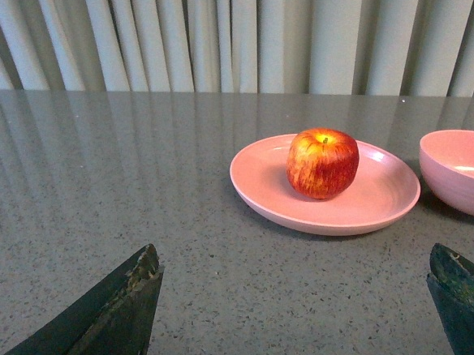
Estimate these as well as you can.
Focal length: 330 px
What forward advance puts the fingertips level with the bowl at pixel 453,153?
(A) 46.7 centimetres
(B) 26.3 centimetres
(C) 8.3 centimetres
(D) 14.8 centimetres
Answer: B
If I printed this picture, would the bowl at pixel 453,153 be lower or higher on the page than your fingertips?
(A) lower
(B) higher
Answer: B
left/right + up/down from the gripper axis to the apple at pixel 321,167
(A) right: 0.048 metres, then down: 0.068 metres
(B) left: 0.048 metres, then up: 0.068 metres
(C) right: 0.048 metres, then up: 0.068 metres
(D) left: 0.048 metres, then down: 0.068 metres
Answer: A
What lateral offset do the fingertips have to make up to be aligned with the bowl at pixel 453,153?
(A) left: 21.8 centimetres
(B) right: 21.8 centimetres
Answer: B
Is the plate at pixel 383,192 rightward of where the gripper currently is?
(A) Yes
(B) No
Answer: A
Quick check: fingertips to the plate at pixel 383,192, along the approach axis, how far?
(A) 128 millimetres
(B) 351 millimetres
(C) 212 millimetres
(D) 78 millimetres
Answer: C
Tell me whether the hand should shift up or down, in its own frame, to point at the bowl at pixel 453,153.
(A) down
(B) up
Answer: A
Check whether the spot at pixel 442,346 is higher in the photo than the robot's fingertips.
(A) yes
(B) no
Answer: B
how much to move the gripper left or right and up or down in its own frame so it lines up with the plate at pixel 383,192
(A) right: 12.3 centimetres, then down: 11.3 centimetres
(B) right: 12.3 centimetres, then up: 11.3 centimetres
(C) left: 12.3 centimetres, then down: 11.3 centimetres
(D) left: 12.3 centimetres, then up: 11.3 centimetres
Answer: A
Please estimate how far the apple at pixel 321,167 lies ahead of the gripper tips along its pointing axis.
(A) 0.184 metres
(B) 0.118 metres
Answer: A
